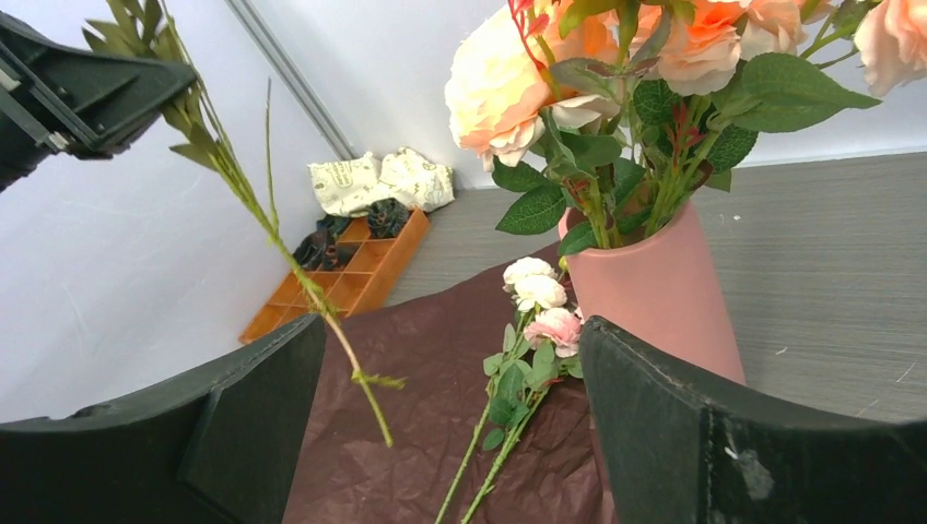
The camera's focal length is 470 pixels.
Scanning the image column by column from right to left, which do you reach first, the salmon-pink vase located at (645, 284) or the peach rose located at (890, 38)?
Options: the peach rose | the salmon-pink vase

the peach rose

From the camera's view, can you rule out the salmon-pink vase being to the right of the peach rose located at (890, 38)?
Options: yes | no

yes

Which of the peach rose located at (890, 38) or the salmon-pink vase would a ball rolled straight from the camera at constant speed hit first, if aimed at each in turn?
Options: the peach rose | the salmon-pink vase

the peach rose

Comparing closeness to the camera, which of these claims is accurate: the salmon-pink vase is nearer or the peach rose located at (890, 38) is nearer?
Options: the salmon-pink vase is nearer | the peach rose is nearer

the peach rose is nearer

